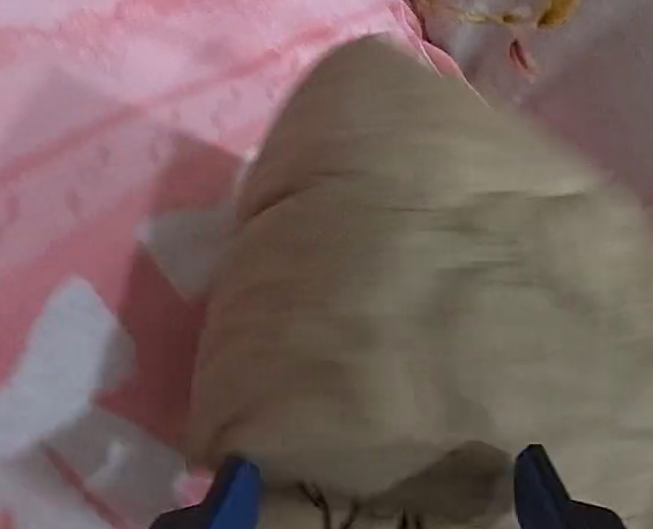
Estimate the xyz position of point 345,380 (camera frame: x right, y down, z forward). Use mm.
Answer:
(4, 26, 128)

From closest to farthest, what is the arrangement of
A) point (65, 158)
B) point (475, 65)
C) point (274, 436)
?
1. point (274, 436)
2. point (65, 158)
3. point (475, 65)

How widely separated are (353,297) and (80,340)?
122mm

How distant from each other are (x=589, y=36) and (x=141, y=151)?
16.26 inches

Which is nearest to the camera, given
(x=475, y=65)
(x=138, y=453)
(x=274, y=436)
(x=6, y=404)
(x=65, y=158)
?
(x=274, y=436)

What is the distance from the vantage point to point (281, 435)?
0.417 feet

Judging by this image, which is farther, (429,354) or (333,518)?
(333,518)

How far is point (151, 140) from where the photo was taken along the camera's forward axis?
0.278 m

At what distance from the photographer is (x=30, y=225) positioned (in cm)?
20.8

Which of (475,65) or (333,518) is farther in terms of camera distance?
(475,65)

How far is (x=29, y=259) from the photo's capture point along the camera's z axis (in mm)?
201

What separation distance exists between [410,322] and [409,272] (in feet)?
0.041

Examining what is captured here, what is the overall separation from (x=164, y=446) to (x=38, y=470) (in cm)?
5.3

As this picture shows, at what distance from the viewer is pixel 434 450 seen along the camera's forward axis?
0.407ft

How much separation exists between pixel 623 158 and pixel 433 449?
48.9 cm

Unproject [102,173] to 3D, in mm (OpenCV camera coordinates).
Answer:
(-103, -43, 246)

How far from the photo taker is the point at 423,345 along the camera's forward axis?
131mm

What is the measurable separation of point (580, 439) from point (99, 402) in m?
0.162

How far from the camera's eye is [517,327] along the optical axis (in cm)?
13.2

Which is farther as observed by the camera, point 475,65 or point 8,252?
point 475,65

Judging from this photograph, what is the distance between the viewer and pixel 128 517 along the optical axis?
17.9 cm

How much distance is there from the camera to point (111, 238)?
23.3 centimetres

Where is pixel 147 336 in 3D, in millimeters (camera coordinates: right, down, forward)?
(-73, 28, 223)
